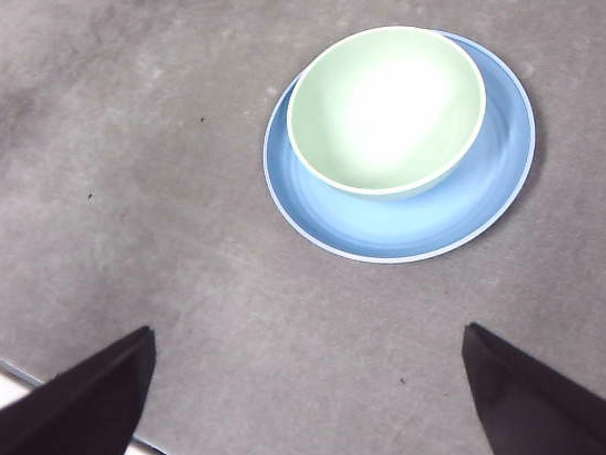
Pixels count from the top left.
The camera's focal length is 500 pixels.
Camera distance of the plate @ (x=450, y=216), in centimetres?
36.3 centimetres
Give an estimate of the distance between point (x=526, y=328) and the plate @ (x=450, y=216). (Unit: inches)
3.6 inches
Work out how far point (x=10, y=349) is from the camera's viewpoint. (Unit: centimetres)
41.5 centimetres
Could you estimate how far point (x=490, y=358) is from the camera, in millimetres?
104 millimetres
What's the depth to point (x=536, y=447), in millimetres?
90 millimetres
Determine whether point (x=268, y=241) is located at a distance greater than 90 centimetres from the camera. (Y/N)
N
